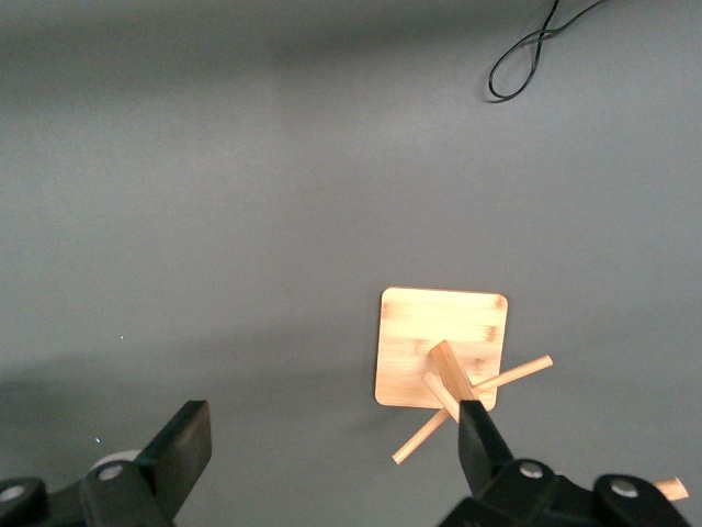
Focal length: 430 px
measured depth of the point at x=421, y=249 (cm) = 54.9
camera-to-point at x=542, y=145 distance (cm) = 52.5
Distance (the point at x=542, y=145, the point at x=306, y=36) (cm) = 31.9
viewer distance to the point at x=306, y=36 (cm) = 51.3
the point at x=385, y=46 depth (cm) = 51.2
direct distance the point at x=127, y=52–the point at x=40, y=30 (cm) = 10.9
